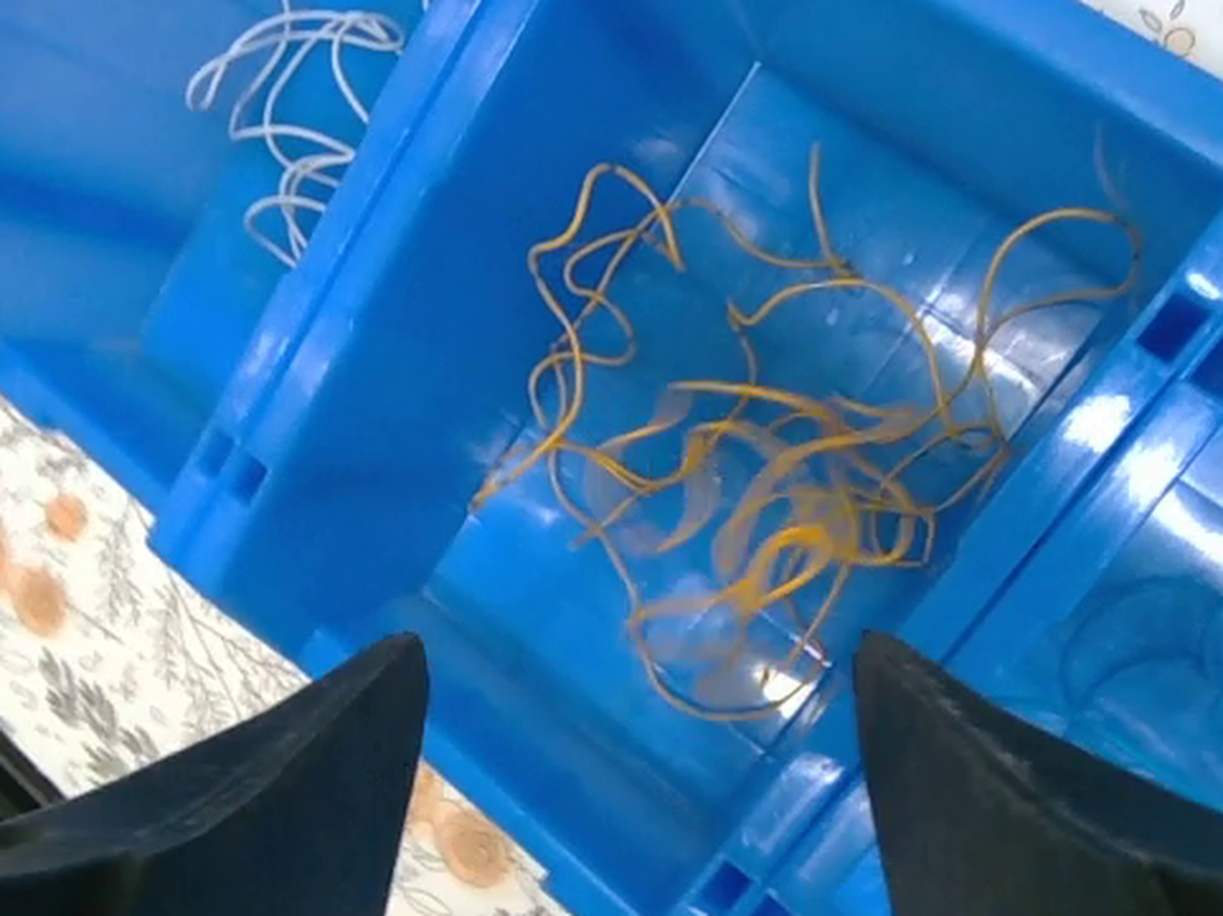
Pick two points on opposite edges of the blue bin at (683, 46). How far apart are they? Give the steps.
Physical span ≈ 15.8 cm
Opposite edges: (329, 236), (1004, 583)
Span in the image = √((1004 - 329)² + (583 - 236)²) = 759 px
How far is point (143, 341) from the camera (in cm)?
37.8
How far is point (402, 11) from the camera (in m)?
0.330
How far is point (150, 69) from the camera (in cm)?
31.1
